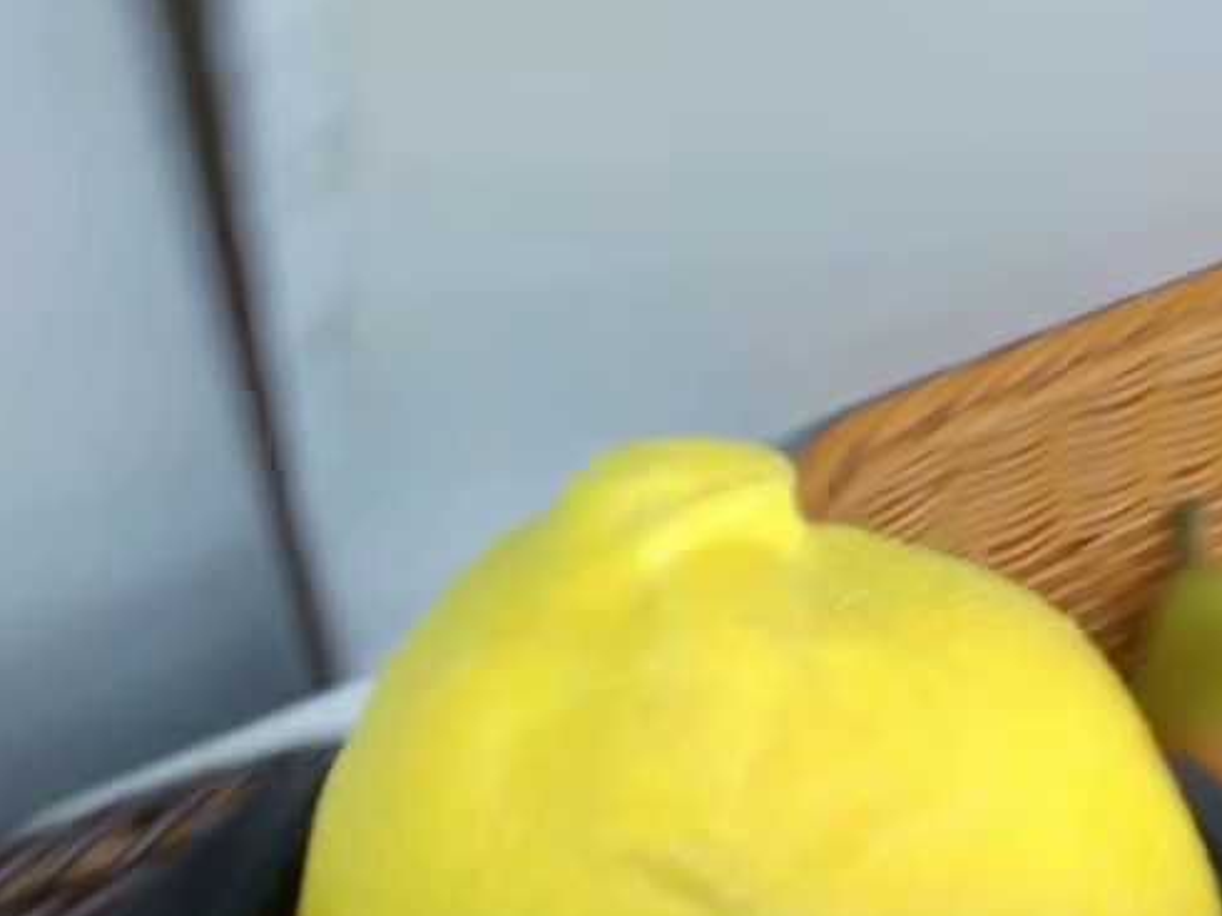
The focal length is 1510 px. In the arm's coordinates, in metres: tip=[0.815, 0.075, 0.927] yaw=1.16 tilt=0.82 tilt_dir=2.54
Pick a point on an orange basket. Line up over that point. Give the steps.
Orange basket: pixel (1168, 456)
Going straight down, the gripper lands at: (724, 807)
Error right in the image ≈ 0.143 m
Error up in the image ≈ 0.108 m
Image right, in the arm's axes = (cos(yaw), sin(yaw)) = (cos(1.16), sin(1.16)) = (0.399, 0.917)
Image up, in the arm's axes = (-sin(yaw), cos(yaw)) = (-0.917, 0.399)
Move = error right × image right + error up × image up = 0.143 × (0.399, 0.917) + 0.108 × (-0.917, 0.399) = (-0.042, 0.174) m
Goal = tip + move = (0.815, 0.075) + (-0.042, 0.174) = (0.773, 0.249) m
Distance to move = √((-0.042)² + 0.174²) = 0.179 m
Lined up already (within 0.02 m)? 0.179 ≥ 0.02, so no
